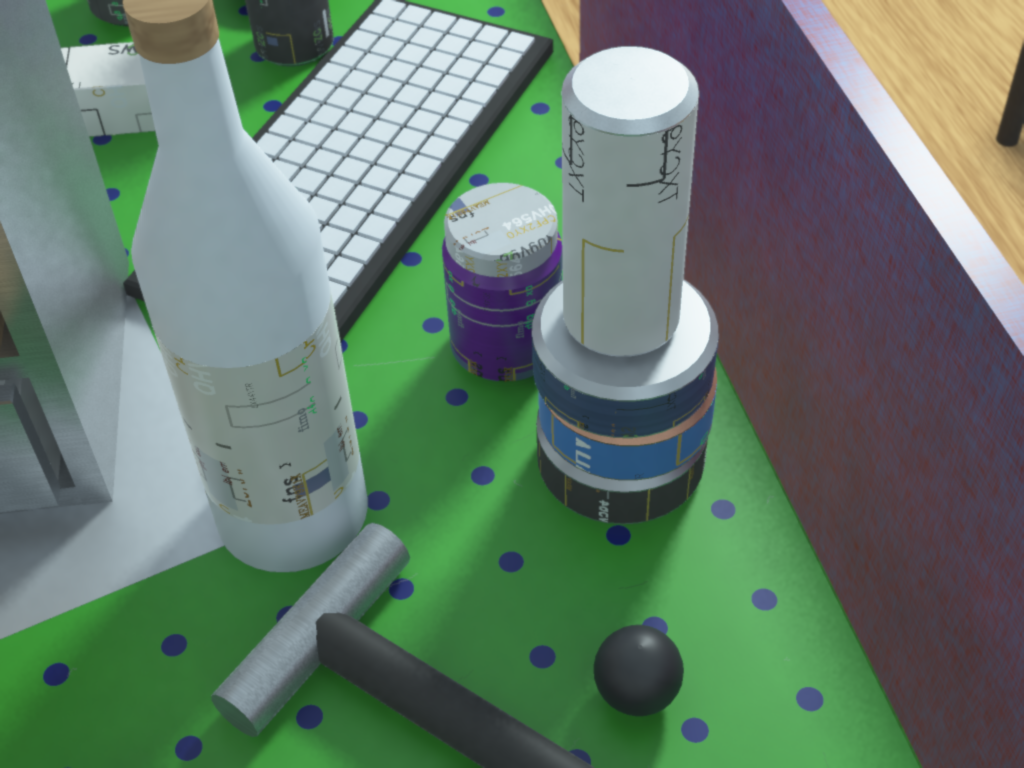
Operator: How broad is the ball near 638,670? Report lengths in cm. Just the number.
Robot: 3.9
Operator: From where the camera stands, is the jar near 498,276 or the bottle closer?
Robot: bottle
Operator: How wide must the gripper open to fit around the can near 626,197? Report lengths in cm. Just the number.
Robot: 5.2
